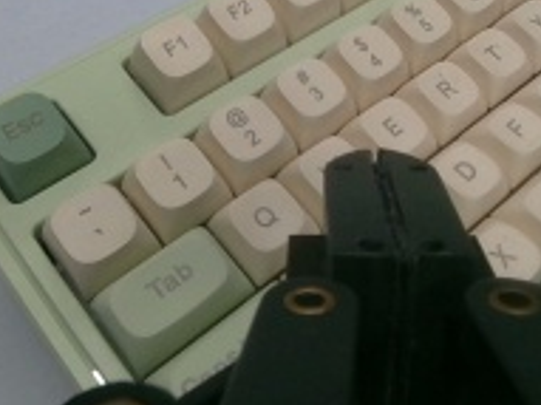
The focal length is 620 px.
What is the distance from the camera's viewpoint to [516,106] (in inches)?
5.76

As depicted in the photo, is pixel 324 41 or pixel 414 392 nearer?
pixel 414 392

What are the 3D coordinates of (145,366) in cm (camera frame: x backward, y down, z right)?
(-11.8, 3.1, -2.3)

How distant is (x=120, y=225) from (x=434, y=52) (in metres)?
0.089

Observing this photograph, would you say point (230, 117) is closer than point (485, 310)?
No

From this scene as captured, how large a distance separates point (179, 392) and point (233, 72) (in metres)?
0.076

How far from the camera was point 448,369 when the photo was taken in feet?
0.244

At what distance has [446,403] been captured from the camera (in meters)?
0.076

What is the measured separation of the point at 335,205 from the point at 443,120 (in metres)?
0.072

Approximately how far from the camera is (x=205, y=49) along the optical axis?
14.4 centimetres

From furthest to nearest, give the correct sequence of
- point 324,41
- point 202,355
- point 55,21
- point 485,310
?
point 55,21 > point 324,41 > point 202,355 > point 485,310

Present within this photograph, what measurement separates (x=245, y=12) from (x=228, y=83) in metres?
0.018

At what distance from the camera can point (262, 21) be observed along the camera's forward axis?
149mm

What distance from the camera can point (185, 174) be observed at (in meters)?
0.130

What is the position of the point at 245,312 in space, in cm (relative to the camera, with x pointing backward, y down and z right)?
(-12.1, 2.1, -0.5)

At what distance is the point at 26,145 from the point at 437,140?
0.299ft

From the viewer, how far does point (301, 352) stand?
62 mm

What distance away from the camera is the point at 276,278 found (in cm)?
12.8

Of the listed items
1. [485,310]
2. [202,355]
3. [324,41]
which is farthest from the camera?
[324,41]

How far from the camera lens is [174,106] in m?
0.145

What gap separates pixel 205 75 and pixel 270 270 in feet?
0.163

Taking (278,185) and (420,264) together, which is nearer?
(420,264)

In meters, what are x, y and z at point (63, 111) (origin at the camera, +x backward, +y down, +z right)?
(-0.144, -0.021, -0.047)
